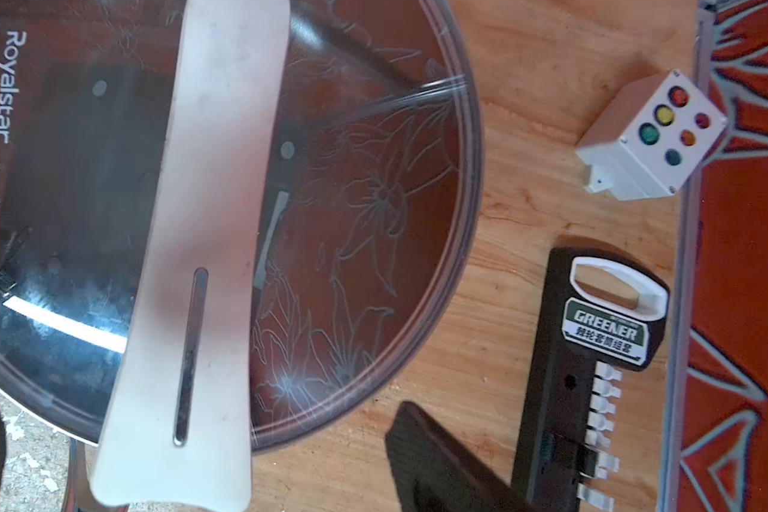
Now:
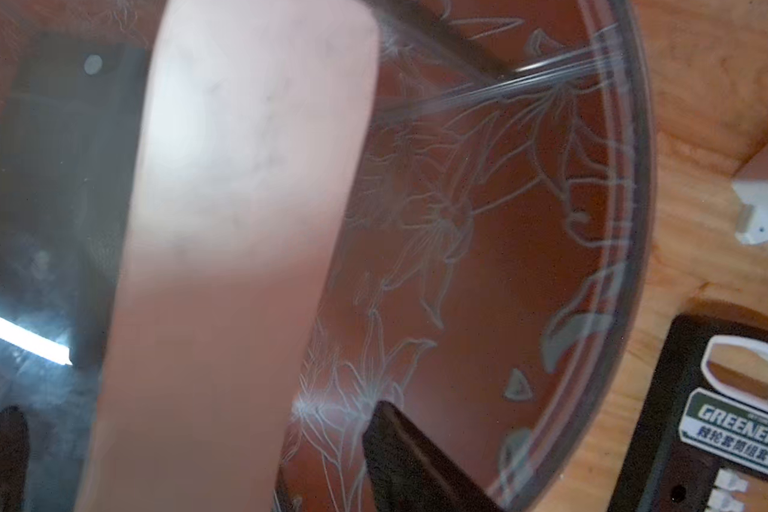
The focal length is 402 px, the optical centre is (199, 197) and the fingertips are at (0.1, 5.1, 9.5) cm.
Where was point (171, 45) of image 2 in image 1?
[194, 6]
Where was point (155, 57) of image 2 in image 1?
[183, 19]
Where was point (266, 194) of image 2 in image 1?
[242, 73]
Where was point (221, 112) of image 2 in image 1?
[217, 34]
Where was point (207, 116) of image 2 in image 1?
[211, 37]
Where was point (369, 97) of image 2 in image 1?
[289, 37]
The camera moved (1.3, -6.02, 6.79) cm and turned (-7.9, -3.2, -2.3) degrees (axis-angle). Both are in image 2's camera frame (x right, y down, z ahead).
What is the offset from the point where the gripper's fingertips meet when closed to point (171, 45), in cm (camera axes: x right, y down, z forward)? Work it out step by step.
Match in image 1: (194, 6)
Lens distortion: small, but non-square pixels can throw off triangulation
Estimated depth ≈ 7.6 cm
Right of the camera ≈ -0.5 cm
Down from the camera ≈ -2.7 cm
Offset = (right, down, depth) - fingertips = (-0.5, -2.7, 7.6) - (0.1, 5.1, 9.5) = (-0.6, -7.8, -1.9) cm
Between the fingers? no
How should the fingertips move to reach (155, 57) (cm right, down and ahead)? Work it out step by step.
Match in image 1: (183, 19)
Lens distortion: small, but non-square pixels can throw off triangulation
Estimated depth ≈ 7.6 cm
Right of the camera = (x - centre x) · depth / focal length = (155 - 199) · 7.6 / 402 = -0.8 cm
Down from the camera = (y - centre y) · depth / focal length = (57 - 197) · 7.6 / 402 = -2.6 cm
Offset = (right, down, depth) - fingertips = (-0.8, -2.6, 7.6) - (0.1, 5.1, 9.5) = (-0.9, -7.7, -1.9) cm
Between the fingers? no
